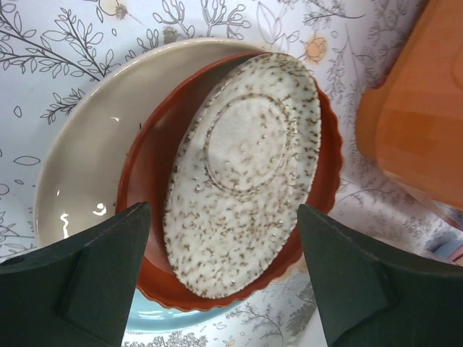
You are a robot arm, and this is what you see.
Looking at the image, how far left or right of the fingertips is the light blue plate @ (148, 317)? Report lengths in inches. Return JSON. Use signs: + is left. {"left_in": 2.1}
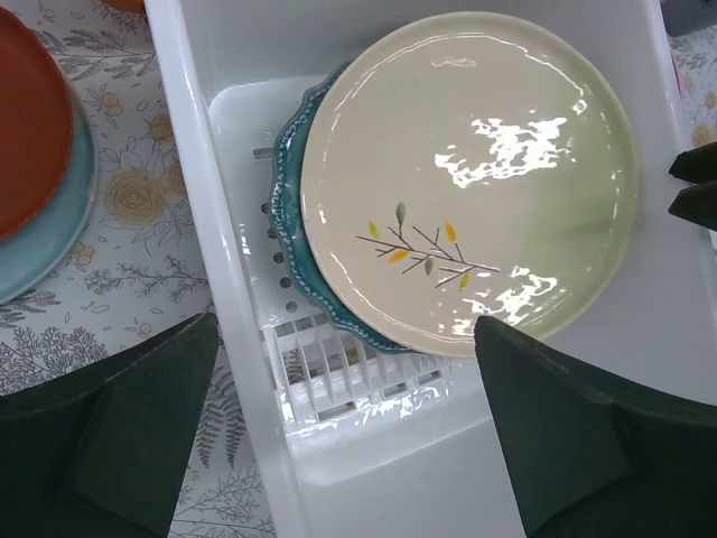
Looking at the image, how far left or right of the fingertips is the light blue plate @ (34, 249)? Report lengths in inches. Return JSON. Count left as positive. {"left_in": 8.0}
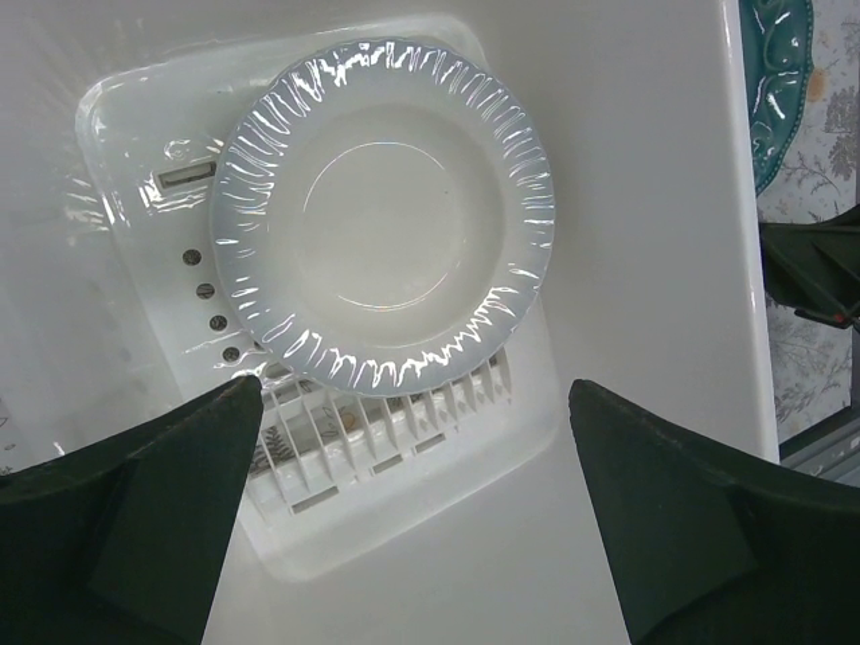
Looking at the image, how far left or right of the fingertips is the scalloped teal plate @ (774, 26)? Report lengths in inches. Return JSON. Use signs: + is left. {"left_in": -9.7}
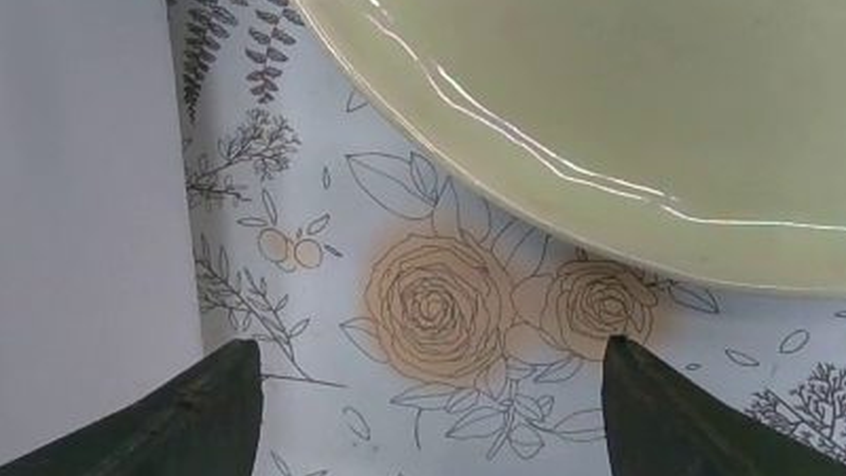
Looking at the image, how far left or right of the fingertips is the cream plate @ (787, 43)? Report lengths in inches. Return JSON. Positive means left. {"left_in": -2.3}
